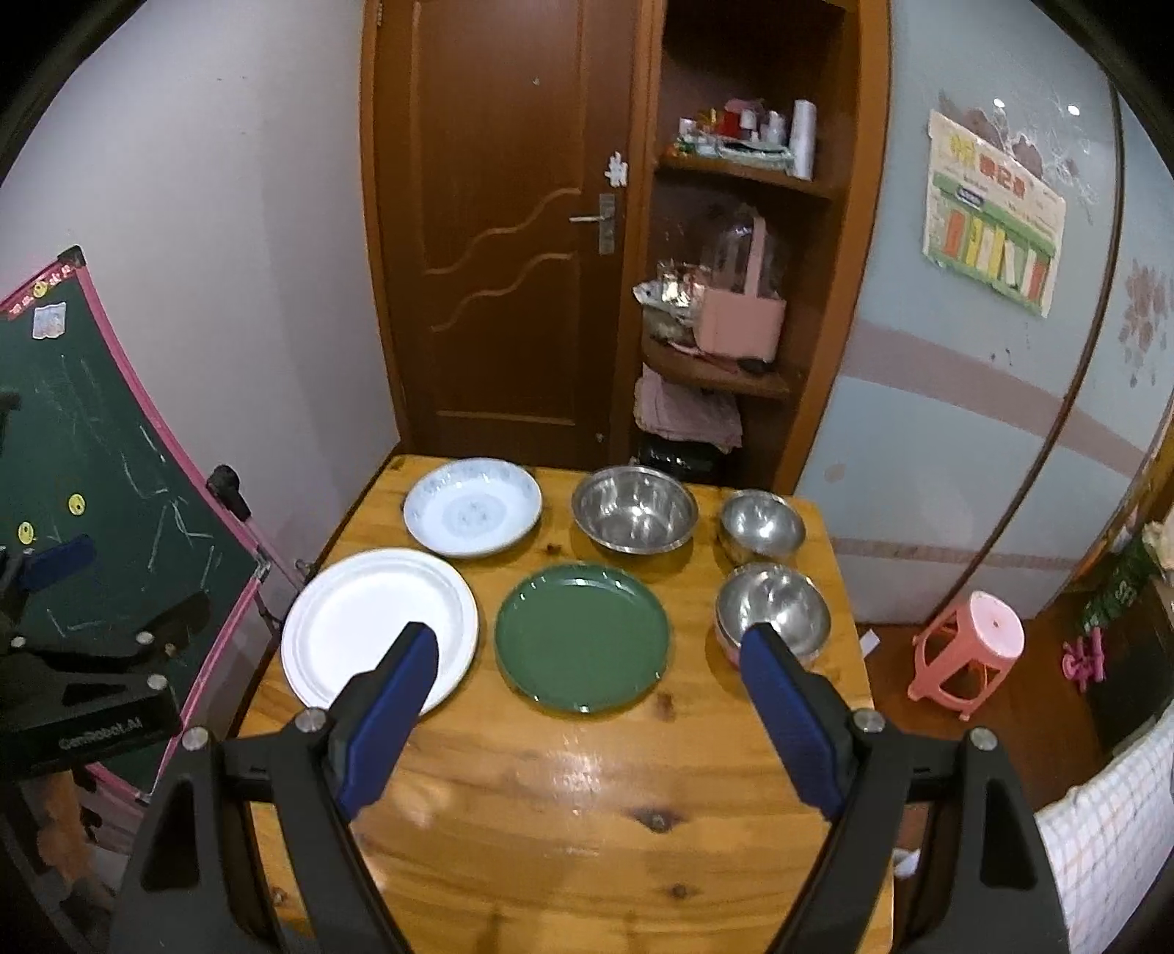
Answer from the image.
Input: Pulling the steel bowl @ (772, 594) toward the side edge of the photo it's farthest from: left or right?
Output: left
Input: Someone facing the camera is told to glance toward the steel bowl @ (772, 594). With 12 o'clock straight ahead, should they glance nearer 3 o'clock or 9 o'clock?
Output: 9 o'clock
